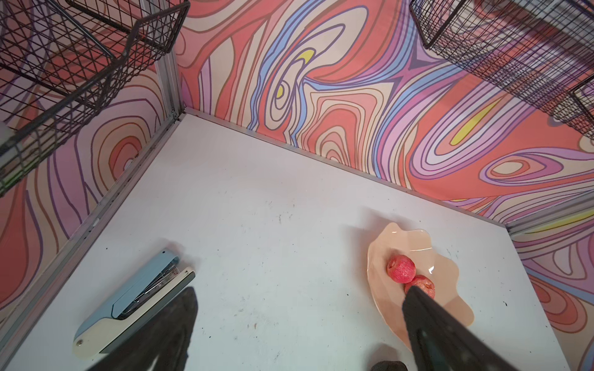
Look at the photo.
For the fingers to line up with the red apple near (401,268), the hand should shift 23.0 cm right.
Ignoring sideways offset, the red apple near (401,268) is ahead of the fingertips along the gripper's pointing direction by 26.5 cm.
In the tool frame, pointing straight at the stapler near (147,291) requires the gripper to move down.
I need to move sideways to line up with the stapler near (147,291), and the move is 23.1 cm left.
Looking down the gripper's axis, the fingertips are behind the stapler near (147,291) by 15.7 cm.
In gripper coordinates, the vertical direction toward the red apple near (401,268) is down.
